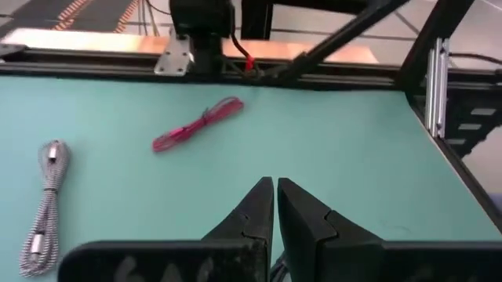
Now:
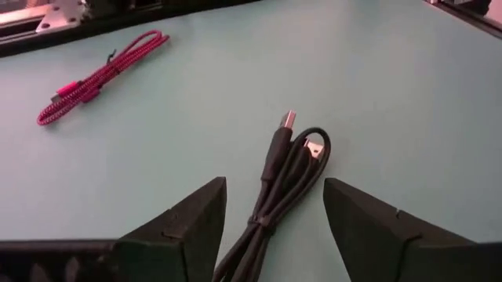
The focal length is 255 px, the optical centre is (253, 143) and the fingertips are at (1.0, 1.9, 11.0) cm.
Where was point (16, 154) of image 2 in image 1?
[136, 168]
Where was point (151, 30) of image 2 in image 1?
[232, 96]
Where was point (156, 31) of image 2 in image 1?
[235, 97]
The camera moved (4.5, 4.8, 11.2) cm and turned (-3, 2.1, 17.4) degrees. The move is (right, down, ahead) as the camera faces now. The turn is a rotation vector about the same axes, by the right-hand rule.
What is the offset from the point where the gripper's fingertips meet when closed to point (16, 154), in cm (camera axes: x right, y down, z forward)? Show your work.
Same point in image 1: (136, 168)
Lens distortion: small
Without the rotation = (136, 168) rotated by (3, -2.1, -17.4) degrees = (137, 191)
Disparity in x = 137 − 16 = 121 px
Pixels from centre = 137 − 253 = -116 px
Depth = (focal length × move right − pixels from centre × move ahead) ÷ disparity = (255 × 4.5 − (-116) × 11.2) ÷ 121 = (1147.5 − (-1299.2)) ÷ 121 = 2446.7 ÷ 121 = 20.2 cm
Right of the camera ≈ -19.1 cm
Down from the camera ≈ 0.9 cm
Offset = (right, down, depth) − fingertips = (-19.1, 0.9, 20.2) − (1.0, 1.9, 11.0) = (-20.1, -1.0, 9.2) cm
Would closing now pinch that exact spot? no
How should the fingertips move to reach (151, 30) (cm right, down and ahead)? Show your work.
Same point in image 1: (232, 96)
Lens distortion: small
Without the rotation = (232, 96) rotated by (3, -2.1, -17.4) degrees = (207, 92)
Disparity in y = 92 − 30 = 62 px
Pixels from centre = 92 − 143 = -51 px
Depth = (focal length × move down − pixels from centre × move ahead) ÷ disparity = (255 × 4.8 − (-51) × 11.2) ÷ 62 = (1224 − (-571.2)) ÷ 62 = 1795.2 ÷ 62 = 29.0 cm
Right of the camera = (x − centre x) × depth ÷ focal length = (151 − 253) × 29.0 ÷ 255 = -11.6 cm
Down from the camera = (y − centre y) × depth ÷ focal length = (30 − 143) × 29.0 ÷ 255 = -12.9 cm
Offset = (right, down, depth) − fingertips = (-11.6, -12.9, 29.0) − (1.0, 1.9, 11.0) = (-12.6, -14.8, 18.0) cm
Would closing now pinch that exact spot? no
